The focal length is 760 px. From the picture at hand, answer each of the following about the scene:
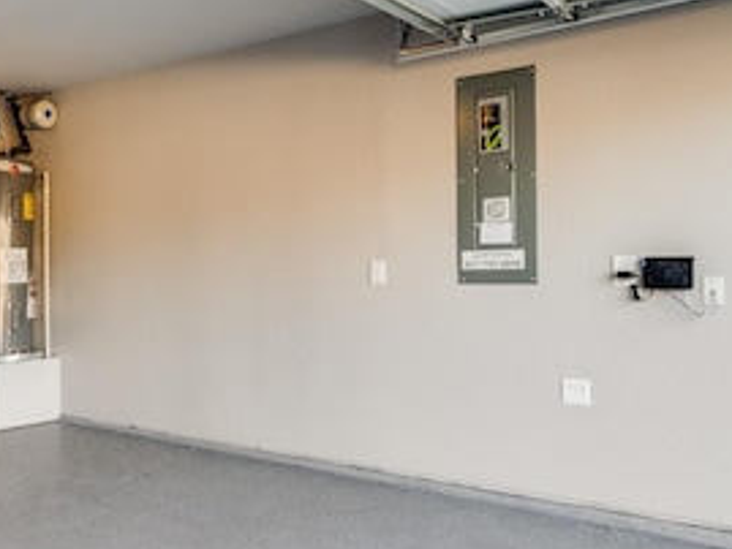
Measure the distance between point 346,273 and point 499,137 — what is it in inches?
43.5

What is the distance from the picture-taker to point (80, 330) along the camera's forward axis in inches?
216

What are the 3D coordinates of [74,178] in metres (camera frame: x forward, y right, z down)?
(5.54, -2.25, -0.74)

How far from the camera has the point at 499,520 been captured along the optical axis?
12.2 ft

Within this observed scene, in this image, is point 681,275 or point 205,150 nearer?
point 681,275

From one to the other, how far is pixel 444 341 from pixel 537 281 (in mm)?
563

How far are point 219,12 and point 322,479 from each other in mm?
2624

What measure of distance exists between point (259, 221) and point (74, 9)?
5.36ft

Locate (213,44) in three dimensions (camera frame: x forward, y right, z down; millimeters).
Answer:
(4628, -967, -1429)

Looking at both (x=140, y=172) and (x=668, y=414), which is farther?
(x=140, y=172)

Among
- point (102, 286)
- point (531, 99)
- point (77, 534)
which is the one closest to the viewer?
point (77, 534)

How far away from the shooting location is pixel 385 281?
4.25m

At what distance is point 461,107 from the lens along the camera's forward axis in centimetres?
403

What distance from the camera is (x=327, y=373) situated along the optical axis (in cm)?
445

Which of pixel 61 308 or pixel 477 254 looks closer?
pixel 477 254

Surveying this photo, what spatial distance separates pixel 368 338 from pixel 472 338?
1.95 ft

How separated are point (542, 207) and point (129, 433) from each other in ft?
10.5

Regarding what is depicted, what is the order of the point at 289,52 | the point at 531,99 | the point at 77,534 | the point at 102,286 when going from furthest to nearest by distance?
1. the point at 102,286
2. the point at 289,52
3. the point at 531,99
4. the point at 77,534

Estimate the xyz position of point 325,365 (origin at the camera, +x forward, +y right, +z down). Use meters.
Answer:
(4.45, -0.27, 0.53)

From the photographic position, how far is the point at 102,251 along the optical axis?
17.7 feet

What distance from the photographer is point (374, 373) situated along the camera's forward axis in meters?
4.29

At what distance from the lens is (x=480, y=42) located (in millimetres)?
3864

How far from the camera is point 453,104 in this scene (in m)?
4.06
